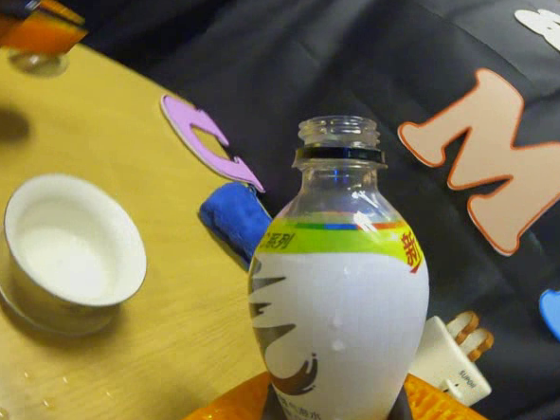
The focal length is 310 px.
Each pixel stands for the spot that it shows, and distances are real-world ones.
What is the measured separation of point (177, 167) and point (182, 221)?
17.3 cm

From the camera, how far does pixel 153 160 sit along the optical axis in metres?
0.469

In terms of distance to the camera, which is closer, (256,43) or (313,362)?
(313,362)

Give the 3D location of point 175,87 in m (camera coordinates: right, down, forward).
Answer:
(-0.351, -0.444, 0.871)

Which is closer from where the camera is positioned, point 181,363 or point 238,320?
point 181,363

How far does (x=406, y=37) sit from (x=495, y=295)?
793 mm

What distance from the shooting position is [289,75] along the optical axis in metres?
0.807

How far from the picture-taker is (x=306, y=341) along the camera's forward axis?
7.5cm

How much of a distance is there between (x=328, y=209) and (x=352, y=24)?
0.949 metres

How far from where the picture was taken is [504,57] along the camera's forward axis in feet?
1.764

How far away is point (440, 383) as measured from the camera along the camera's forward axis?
0.967 ft

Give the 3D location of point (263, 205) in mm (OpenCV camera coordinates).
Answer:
(-43, -15, 809)

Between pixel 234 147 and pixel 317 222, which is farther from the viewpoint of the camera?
pixel 234 147

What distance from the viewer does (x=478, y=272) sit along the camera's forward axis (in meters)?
0.532

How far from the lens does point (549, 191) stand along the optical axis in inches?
18.42

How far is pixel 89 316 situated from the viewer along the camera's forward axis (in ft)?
0.495

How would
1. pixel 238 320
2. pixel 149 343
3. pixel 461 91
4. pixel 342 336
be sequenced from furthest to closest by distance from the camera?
pixel 461 91, pixel 238 320, pixel 149 343, pixel 342 336

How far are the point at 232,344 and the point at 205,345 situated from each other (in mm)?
40

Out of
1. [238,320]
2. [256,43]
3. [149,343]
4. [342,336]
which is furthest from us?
[256,43]

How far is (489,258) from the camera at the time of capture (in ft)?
1.719

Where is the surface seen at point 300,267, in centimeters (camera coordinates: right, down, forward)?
(0.5, 1.7, 7.9)

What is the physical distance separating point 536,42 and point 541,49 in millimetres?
36

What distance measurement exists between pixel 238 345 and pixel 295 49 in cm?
87.8
